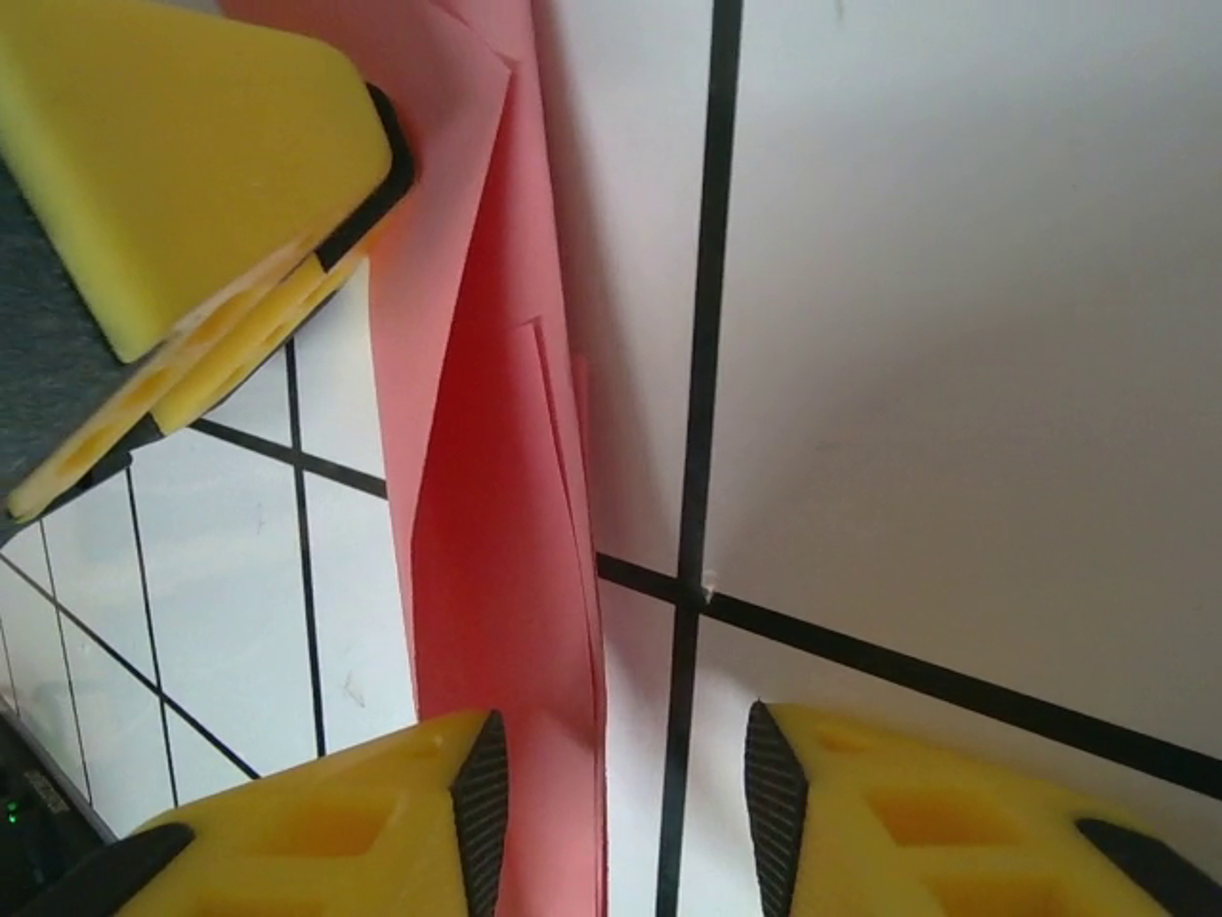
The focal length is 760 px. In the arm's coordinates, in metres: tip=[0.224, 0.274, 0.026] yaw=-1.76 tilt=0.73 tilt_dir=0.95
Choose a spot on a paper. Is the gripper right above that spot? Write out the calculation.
Paper: at (489, 514)
Where the gripper would land: (701, 693)
Offset right in the picture ≈ -0.035 m
Offset up in the picture ≈ 0.023 m
Picture right, in the arm's axes = (cos(yaw), sin(yaw)) = (cos(-1.76), sin(-1.76)) = (-0.188, -0.982)
Picture up, in the arm's axes = (-sin(yaw), cos(yaw)) = (0.982, -0.188)
Move = offset right × picture right + offset up × picture up = -0.035 × (-0.188, -0.982) + 0.023 × (0.982, -0.188) = (0.029, 0.030) m
Target = tip + move = (0.224, 0.274) + (0.029, 0.030) = (0.253, 0.304) m
Distance to move = √(0.029² + 0.030²) = 0.042 m
Lined up (within 0.02 m)? 0.042 ≥ 0.02, so no
